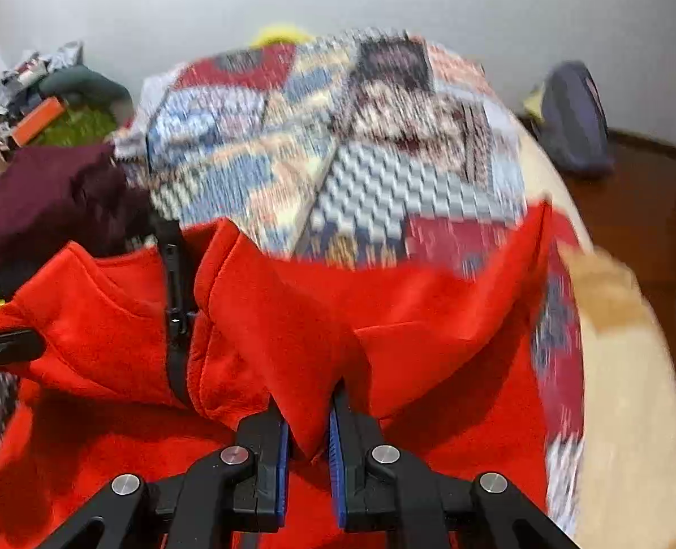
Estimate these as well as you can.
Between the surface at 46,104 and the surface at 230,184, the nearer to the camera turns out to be the surface at 230,184.
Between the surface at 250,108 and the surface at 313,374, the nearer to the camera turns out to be the surface at 313,374.
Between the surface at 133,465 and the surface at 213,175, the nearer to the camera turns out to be the surface at 133,465.
